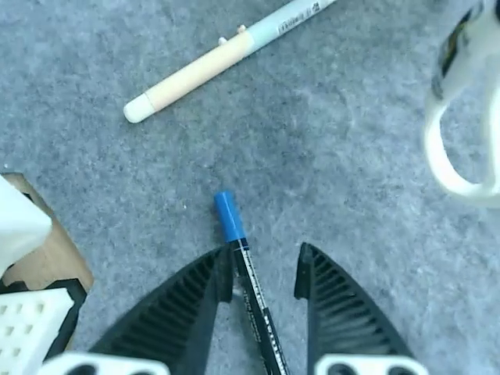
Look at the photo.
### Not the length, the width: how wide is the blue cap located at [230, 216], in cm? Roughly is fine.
About 1 centimeter.

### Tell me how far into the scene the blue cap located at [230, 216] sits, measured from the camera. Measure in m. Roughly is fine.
About 0.17 meters.

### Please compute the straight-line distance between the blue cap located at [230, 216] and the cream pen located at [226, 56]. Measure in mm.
Best guess: 86 millimeters.

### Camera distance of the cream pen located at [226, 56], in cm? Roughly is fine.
Its depth is about 19 centimeters.

